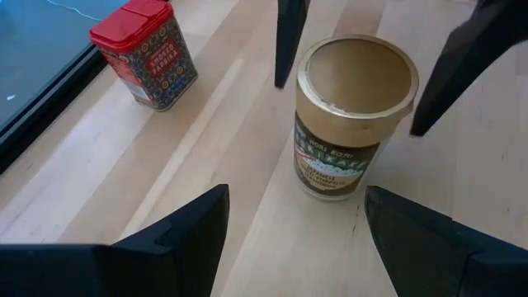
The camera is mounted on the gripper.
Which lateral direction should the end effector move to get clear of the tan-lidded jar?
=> left
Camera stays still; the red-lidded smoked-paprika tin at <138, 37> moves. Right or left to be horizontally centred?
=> right
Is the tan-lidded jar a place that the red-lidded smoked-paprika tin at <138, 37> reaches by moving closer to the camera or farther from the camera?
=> closer
